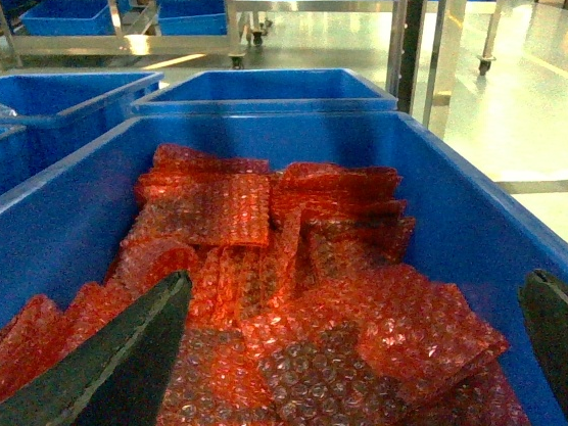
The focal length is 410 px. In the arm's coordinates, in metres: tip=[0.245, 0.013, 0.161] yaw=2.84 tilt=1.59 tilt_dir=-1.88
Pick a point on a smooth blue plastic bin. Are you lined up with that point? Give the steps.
Smooth blue plastic bin: pixel (53, 234)
Going straight down, the gripper lands: below the image
Gap right in the image ≈ -0.210 m
Gap up in the image ≈ 0.176 m
Image right, in the arm's axes = (cos(yaw), sin(yaw)) = (cos(2.84), sin(2.84)) = (-0.955, 0.297)
Image up, in the arm's axes = (-sin(yaw), cos(yaw)) = (-0.297, -0.955)
Move = gap right · image right + gap up · image up = -0.210 · (-0.955, 0.297) + 0.176 · (-0.297, -0.955) = (0.148, -0.230) m
Goal = tip + move = (0.245, 0.013) + (0.148, -0.230) = (0.393, -0.217) m
Length of the move = √(0.148² + (-0.230)²) = 0.274 m
Lined up (within 0.02 m)? 0.274 ≥ 0.02, so no
